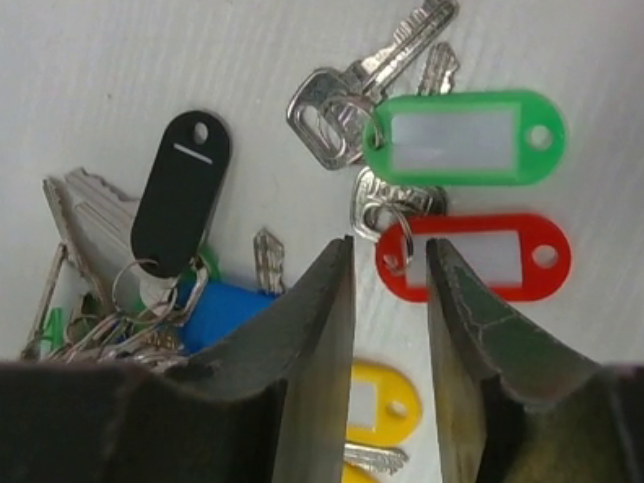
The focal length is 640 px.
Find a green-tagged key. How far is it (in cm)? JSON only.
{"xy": [493, 137], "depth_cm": 15.0}
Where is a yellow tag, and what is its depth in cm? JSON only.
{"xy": [400, 412], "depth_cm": 17.4}
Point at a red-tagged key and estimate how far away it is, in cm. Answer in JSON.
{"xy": [519, 251], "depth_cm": 15.5}
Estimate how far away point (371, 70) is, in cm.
15.8
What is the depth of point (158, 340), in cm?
18.1
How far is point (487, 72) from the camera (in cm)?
15.0
